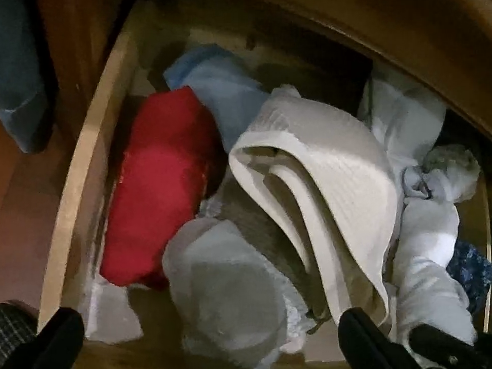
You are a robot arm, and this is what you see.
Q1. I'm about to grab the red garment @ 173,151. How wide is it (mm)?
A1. roughly 53 millimetres

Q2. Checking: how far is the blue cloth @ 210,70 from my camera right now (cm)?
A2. That's 21.9 centimetres.

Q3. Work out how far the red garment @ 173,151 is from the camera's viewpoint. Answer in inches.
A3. The camera is 7.1 inches from the red garment @ 173,151.

